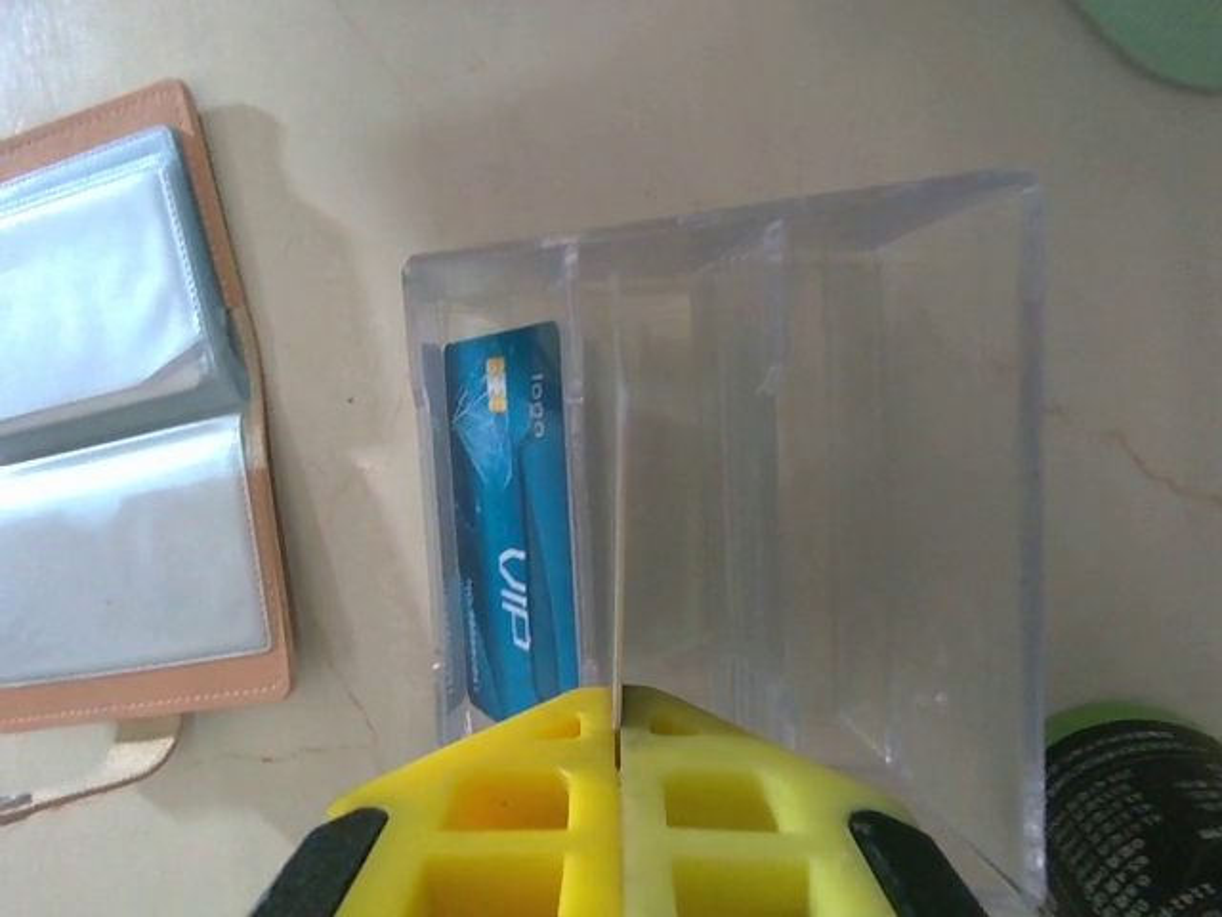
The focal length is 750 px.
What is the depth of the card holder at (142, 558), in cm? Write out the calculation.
Physical size ≈ 18.9 cm
Opposite edges: (146, 88), (146, 772)
Apparent size = 772 − 88 = 684 px
Distance = focal length × physical size ÷ apparent size = 750 × 18.9 ÷ 684 = 20.7 cm
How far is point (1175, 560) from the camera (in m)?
0.151
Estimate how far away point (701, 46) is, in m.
0.163
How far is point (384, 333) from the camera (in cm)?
18.6
